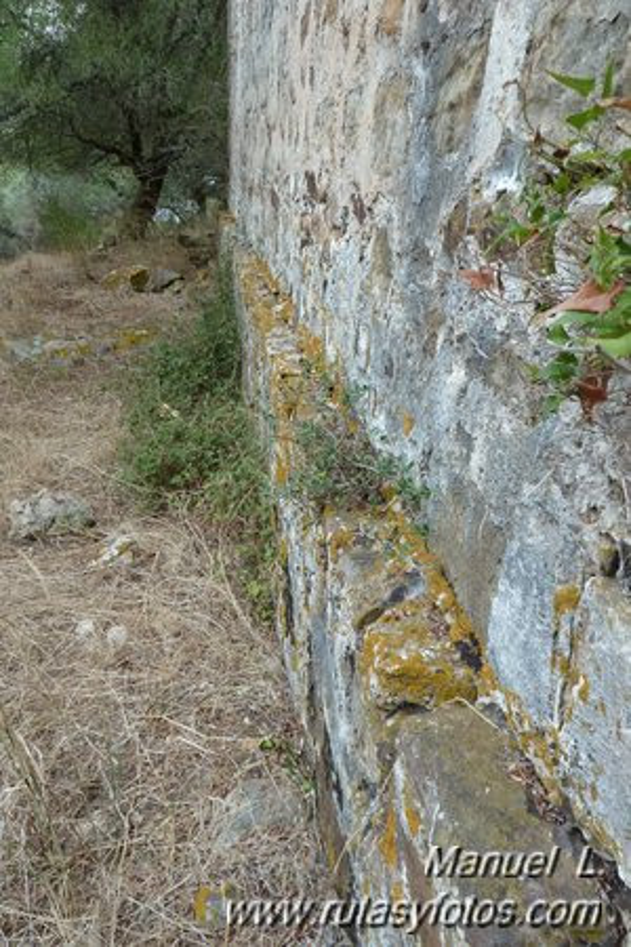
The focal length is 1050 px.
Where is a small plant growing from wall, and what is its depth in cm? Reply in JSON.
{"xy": [348, 457], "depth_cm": 230.8}
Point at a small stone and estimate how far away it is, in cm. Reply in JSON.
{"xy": [257, 811], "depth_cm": 234.2}
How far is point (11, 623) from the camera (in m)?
3.041
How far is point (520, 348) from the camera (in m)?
1.699
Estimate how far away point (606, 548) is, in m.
1.498
